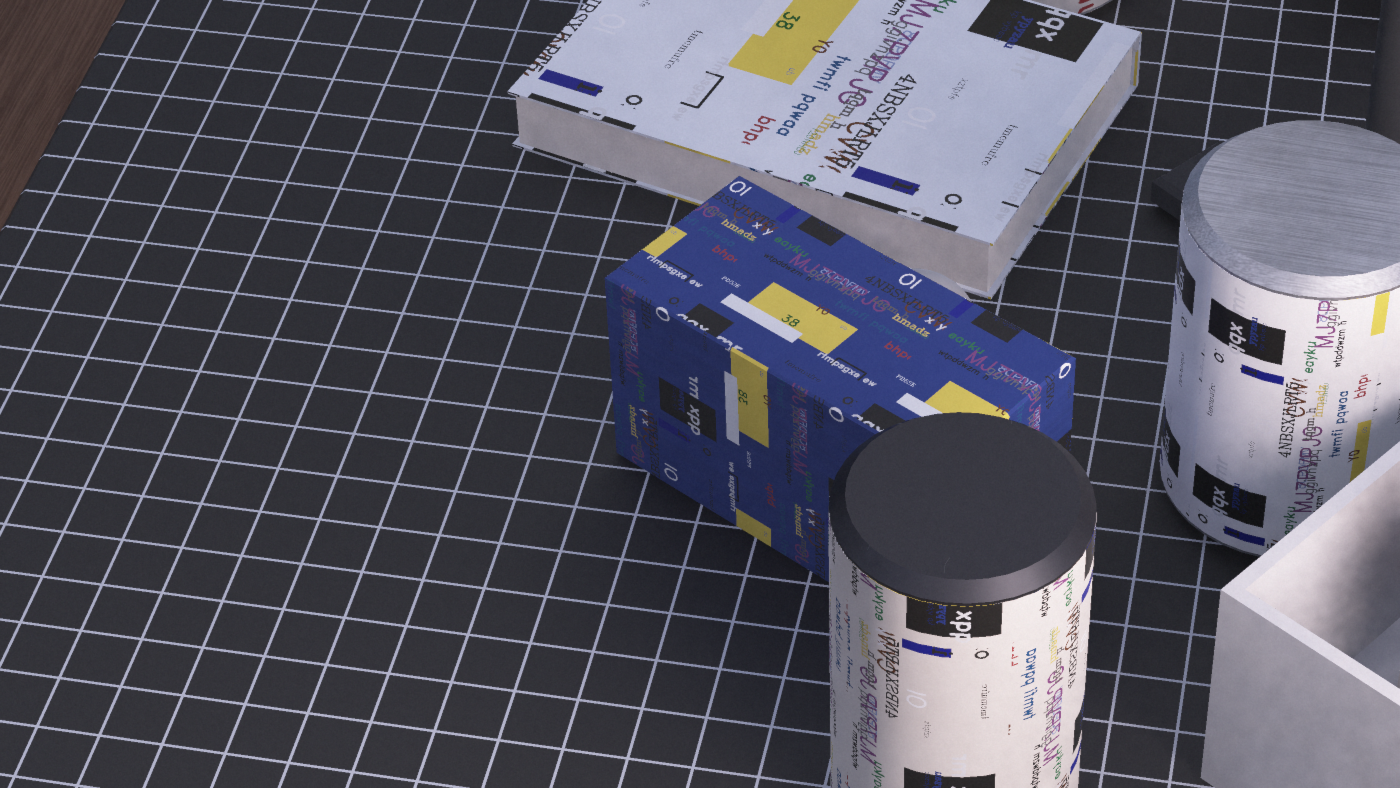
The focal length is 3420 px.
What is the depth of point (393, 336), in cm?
107.1
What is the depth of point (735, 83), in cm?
112.0
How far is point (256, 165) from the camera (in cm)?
113.4
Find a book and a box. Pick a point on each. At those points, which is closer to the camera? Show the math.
Book: at (842, 112), depth ~ 110.7 cm
Box: at (798, 362), depth ~ 95.1 cm
Compare the depths: 95.1 < 110.7
Closer to the camera: box
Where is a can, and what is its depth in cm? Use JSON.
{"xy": [1282, 328], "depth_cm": 92.4}
